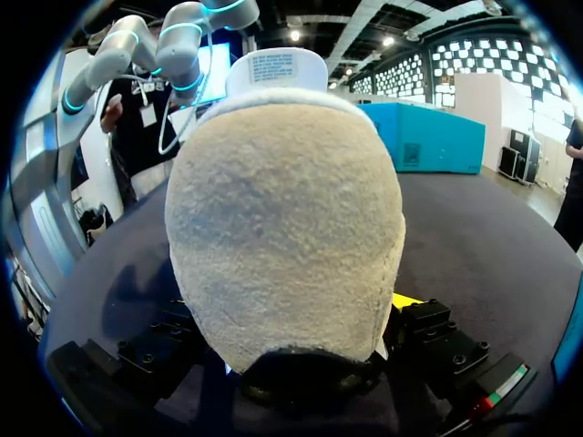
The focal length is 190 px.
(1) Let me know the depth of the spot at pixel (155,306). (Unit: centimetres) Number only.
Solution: 11.9
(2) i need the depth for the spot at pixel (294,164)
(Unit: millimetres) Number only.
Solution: 44
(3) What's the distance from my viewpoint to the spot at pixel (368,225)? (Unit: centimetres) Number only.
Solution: 5.0
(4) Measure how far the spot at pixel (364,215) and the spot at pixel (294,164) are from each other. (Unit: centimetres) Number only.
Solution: 2.3
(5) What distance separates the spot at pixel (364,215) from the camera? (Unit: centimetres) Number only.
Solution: 4.9
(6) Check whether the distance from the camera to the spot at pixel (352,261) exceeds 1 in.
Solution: yes
